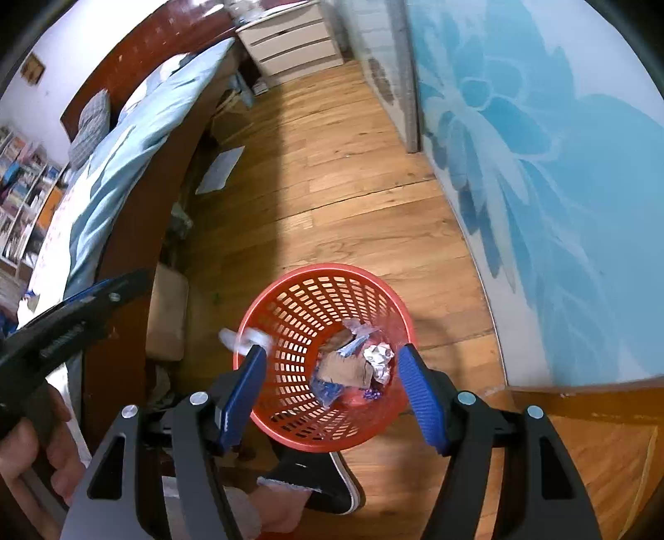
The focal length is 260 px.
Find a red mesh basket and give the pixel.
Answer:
(324, 271)

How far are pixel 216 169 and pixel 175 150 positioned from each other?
1.758 feet

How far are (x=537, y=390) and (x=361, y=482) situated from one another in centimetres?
40.9

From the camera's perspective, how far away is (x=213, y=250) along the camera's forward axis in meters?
0.806

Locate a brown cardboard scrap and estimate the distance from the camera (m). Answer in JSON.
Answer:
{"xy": [346, 369], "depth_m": 0.505}

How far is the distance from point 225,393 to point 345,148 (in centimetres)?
89.9

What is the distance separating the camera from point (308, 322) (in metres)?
0.507

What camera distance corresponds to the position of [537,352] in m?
0.302

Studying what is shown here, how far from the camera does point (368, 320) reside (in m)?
0.516

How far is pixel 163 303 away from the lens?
649 millimetres

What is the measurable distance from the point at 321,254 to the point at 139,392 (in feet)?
1.777

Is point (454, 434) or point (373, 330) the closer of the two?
point (454, 434)

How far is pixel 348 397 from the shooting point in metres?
0.508

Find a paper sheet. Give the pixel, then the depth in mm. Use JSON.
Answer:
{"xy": [220, 168], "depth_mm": 986}

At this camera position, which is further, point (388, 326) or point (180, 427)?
point (388, 326)

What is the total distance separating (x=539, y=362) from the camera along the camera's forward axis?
294 mm

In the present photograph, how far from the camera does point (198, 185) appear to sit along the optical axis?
3.249 ft

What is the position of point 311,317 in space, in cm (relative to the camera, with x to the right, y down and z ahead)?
(-4.2, 6.5, 50.0)

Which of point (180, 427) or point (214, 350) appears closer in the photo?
point (180, 427)

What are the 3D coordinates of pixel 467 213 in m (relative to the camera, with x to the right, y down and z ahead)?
(0.309, -0.164, 0.512)
